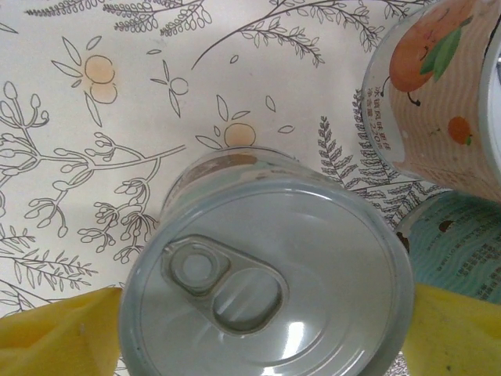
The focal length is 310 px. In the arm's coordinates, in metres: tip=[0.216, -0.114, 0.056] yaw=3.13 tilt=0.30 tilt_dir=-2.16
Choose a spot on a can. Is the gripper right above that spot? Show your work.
Can: at (270, 273)
Spot straight below the gripper: (259, 300)
Error right in the picture: about 0.000 m
Error up in the picture: about 0.018 m
Picture right, in the arm's axes = (cos(yaw), sin(yaw)) = (cos(3.13), sin(3.13)) = (-1.000, 0.012)
Picture up, in the arm's axes = (-sin(yaw), cos(yaw)) = (-0.012, -1.000)
Move = error right * picture right + error up * picture up = 0.000 * (-1.000, 0.012) + 0.018 * (-0.012, -1.000) = (0.000, -0.018) m
Goal = tip + move = (0.216, -0.114) + (0.000, -0.018) = (0.216, -0.132) m
Distance to move = sqrt(0.000^2 + (-0.018)^2) = 0.018 m
Lined up (within 0.02 m)? 0.018 < 0.02, so yes
